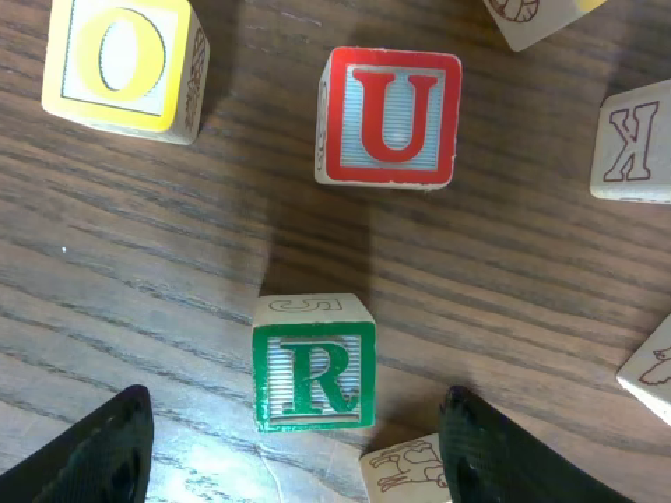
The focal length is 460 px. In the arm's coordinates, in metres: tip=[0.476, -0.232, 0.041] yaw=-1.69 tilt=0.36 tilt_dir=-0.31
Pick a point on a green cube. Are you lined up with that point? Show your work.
Green cube: pixel (312, 329)
Where the gripper would land: (284, 385)
Gap right in the image: about 0.006 m
Gap up in the image: about 0.014 m
Image right, in the arm's axes = (cos(yaw), sin(yaw)) = (cos(-1.69), sin(-1.69)) = (-0.119, -0.993)
Image up, in the arm's axes = (-sin(yaw), cos(yaw)) = (0.993, -0.119)
Move = gap right * image right + gap up * image up = 0.006 * (-0.119, -0.993) + 0.014 * (0.993, -0.119) = (0.013, -0.008) m
Target = tip + move = (0.476, -0.232) + (0.013, -0.008) = (0.489, -0.240) m
Distance to move = sqrt(0.013^2 + (-0.008)^2) = 0.015 m
Lined up (within 0.02 m)? 0.015 < 0.02, so yes
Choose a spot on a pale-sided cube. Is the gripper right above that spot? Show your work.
Pale-sided cube: pixel (390, 90)
Where the gripper would land: (284, 385)
Gap right in the image: about 0.023 m
Gap up in the image: about 0.069 m
Image right, in the arm's axes = (cos(yaw), sin(yaw)) = (cos(-1.69), sin(-1.69)) = (-0.119, -0.993)
Image up, in the arm's axes = (-sin(yaw), cos(yaw)) = (0.993, -0.119)
Move = gap right * image right + gap up * image up = 0.023 * (-0.119, -0.993) + 0.069 * (0.993, -0.119) = (0.066, -0.031) m
Target = tip + move = (0.476, -0.232) + (0.066, -0.031) = (0.542, -0.263) m
Distance to move = sqrt(0.066^2 + (-0.031)^2) = 0.073 m
Lined up (within 0.02 m)? 0.073 >= 0.02, so no
